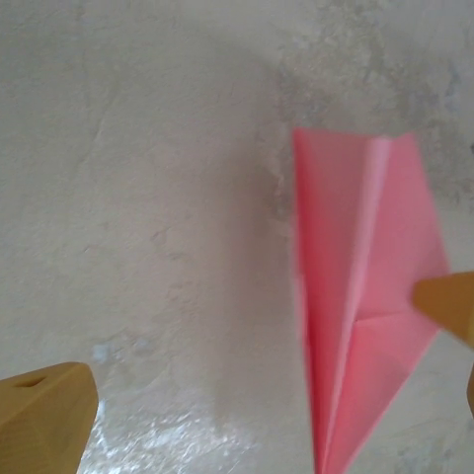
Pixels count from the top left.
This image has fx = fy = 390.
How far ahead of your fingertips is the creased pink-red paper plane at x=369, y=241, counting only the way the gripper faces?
103 millimeters
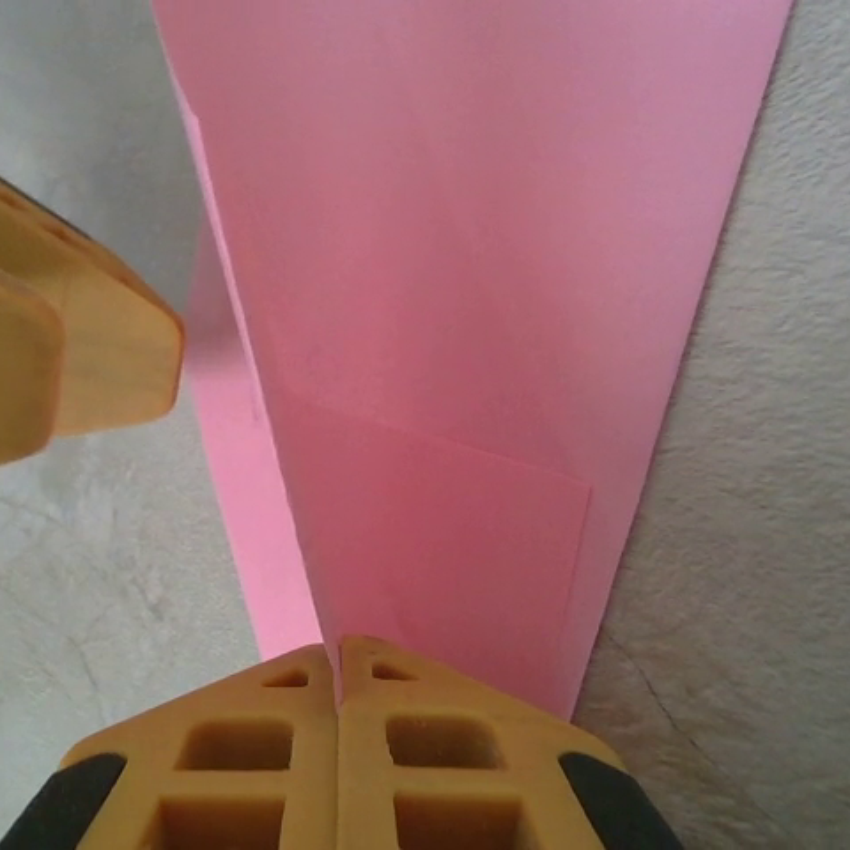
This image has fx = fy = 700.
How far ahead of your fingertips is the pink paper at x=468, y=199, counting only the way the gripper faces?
35 millimeters
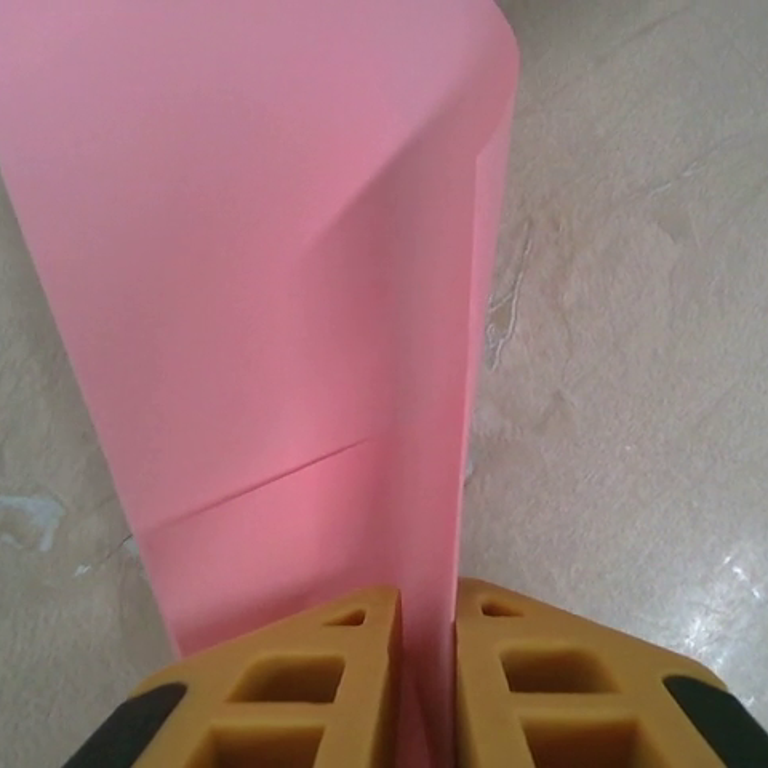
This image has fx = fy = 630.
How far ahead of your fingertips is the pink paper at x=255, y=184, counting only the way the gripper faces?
50 millimeters
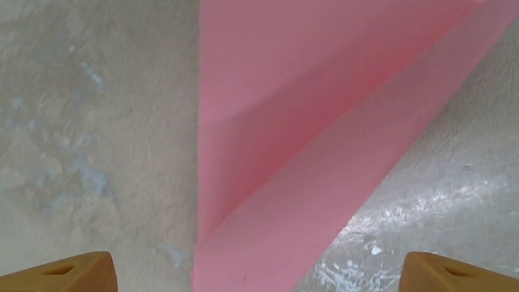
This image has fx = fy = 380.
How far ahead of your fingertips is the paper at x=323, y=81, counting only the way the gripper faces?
48 millimeters
